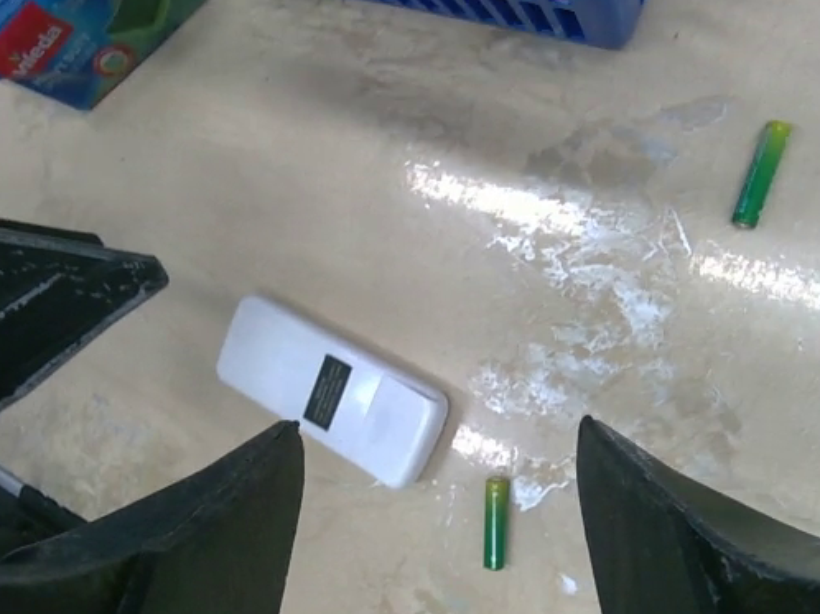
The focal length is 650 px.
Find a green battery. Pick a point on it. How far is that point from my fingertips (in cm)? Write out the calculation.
Where the fingertips would meet: pixel (436, 435), depth ≈ 14.9 cm
Green battery: pixel (776, 134), depth ≈ 26.2 cm
Ahead = object depth - fingertip depth = 26.2 - 14.9 = 11.3 cm
Right of the fingertips ≈ 13.8 cm
Down from the fingertips ≈ -10.9 cm
Total distance = √(ahead² + right² + down²) = √(11.3² + 13.8² + (-10.9)²) = 20.9 cm
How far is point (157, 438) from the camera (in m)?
0.404
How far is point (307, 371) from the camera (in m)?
0.338
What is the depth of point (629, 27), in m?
0.276
